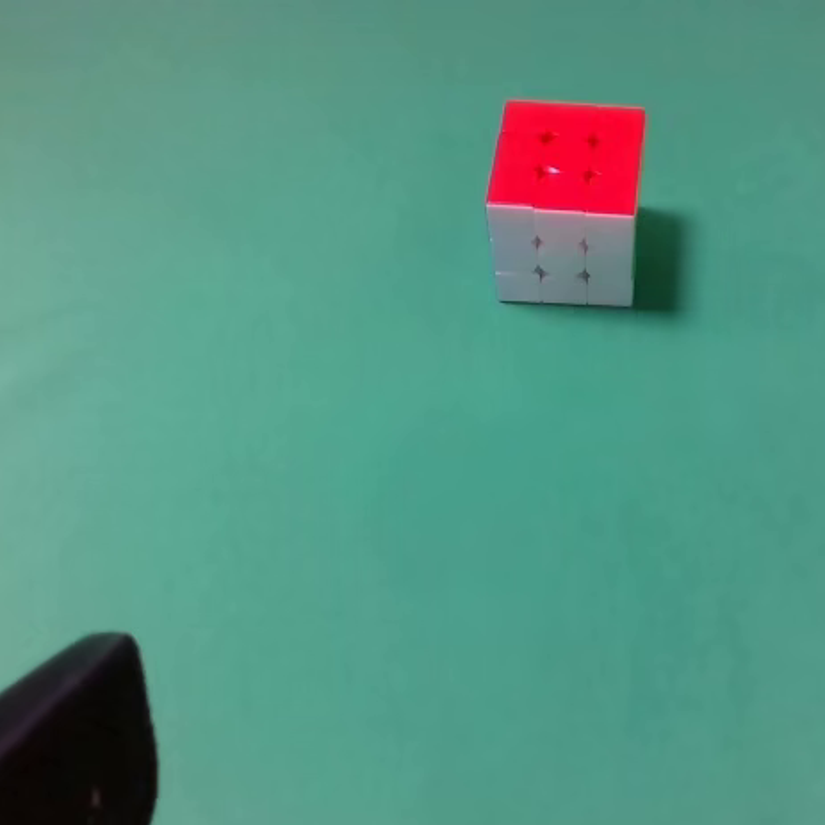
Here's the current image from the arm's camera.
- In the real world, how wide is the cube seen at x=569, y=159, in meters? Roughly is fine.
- 0.05 meters
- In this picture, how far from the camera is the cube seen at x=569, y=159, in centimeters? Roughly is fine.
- 41 centimeters
